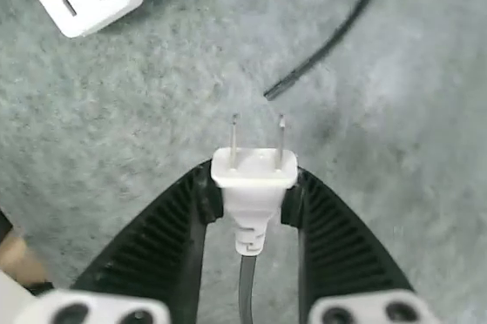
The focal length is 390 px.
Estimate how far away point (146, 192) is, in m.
0.200
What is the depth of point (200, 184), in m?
0.112
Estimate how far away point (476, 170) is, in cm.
21.3
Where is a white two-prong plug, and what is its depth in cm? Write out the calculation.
Pixel: (253, 178)
Opposite edges: (222, 193), (297, 168)
Size in the image = sqrt((297 - 222)^2 + (193 - 168)^2) = 79 px
Physical size ≈ 2.3 cm
Distance from the camera = focal length * physical size / size in the image = 390 * 2.3 / 79 = 11.4 cm
